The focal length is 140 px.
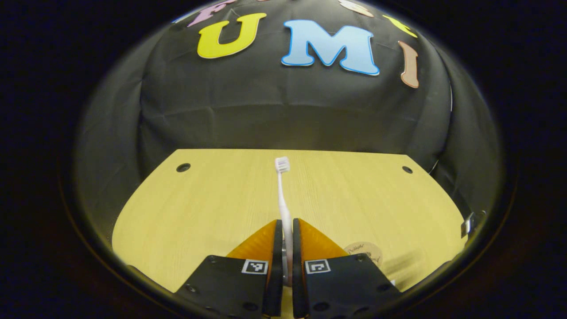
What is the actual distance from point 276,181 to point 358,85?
0.523m

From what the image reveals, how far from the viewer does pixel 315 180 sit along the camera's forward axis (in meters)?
0.410

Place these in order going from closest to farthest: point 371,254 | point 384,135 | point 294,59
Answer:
point 371,254, point 294,59, point 384,135

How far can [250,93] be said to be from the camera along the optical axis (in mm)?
492

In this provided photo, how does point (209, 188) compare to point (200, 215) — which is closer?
point (200, 215)

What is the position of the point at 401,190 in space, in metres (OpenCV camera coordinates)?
(0.399, 0.108, 0.344)

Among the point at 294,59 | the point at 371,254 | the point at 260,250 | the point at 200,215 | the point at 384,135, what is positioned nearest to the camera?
the point at 260,250

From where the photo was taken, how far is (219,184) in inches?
14.86

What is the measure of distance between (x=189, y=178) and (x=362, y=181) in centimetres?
56.0

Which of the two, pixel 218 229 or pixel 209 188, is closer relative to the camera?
pixel 218 229

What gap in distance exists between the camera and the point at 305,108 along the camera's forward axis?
51.3 centimetres

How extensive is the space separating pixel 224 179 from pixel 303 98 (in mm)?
432

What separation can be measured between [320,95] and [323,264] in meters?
0.564

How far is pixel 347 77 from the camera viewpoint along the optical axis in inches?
16.40

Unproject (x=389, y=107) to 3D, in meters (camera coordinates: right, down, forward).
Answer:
(0.471, -0.276, 0.455)

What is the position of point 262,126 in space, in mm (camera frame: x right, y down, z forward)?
(-85, -167, 566)

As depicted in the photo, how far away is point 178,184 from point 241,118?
1.252 feet

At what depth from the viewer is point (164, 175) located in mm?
388

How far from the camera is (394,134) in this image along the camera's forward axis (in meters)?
0.526

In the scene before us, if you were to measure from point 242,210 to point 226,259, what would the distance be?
250 mm

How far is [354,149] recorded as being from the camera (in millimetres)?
593

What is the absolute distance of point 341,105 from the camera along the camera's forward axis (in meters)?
0.489
